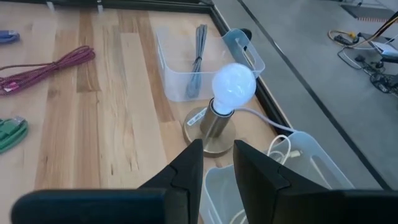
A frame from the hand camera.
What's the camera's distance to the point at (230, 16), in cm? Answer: 241.4
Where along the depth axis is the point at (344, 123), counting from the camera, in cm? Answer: 173.7
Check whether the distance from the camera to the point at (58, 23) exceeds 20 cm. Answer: yep
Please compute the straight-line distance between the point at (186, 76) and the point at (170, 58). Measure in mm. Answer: 149
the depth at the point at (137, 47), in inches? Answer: 18.1
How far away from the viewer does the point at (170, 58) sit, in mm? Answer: 462
